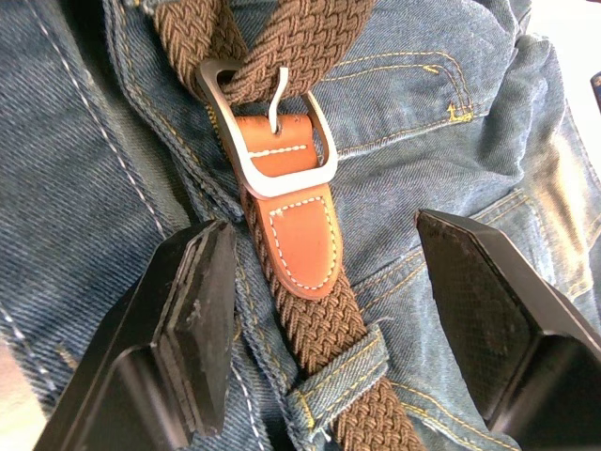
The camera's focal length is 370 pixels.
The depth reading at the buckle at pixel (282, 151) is 11 cm.
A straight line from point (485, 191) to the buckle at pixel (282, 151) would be 15 cm long.
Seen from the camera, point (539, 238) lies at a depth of 25 cm.
